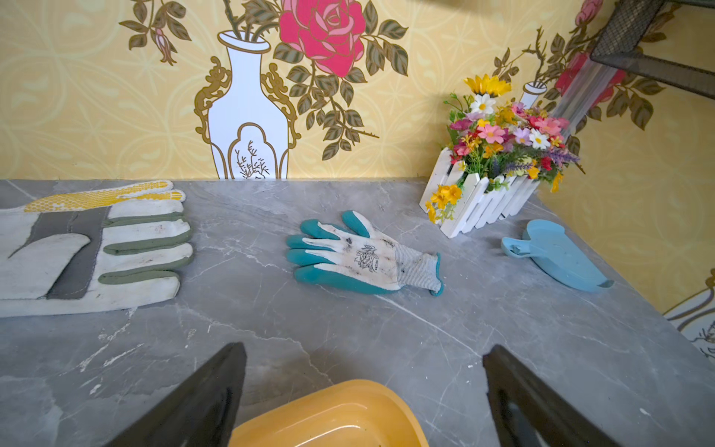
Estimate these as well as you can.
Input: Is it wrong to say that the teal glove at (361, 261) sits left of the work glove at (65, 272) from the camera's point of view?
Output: yes
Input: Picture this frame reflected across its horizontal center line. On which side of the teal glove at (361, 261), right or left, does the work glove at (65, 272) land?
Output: left
